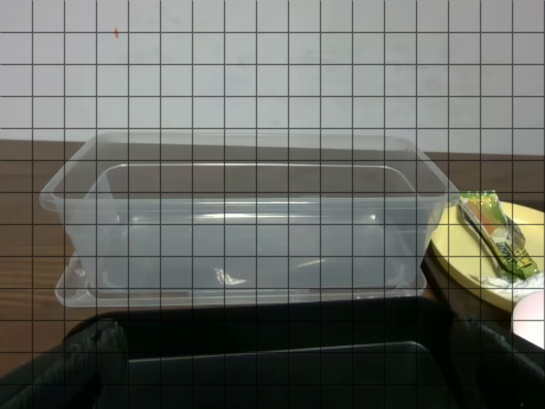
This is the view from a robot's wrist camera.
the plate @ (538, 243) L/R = Right
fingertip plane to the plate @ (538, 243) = 27.5 centimetres
